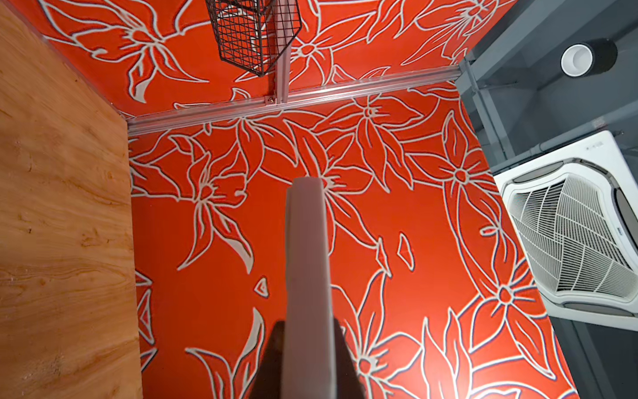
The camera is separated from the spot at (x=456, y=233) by 32.4 inches.
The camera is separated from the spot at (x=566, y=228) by 76.9 inches.
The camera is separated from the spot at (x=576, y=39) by 92.3 inches.
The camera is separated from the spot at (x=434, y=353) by 30.0 inches.
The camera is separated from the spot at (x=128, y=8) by 17.2 inches.
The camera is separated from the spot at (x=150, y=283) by 27.5 inches.
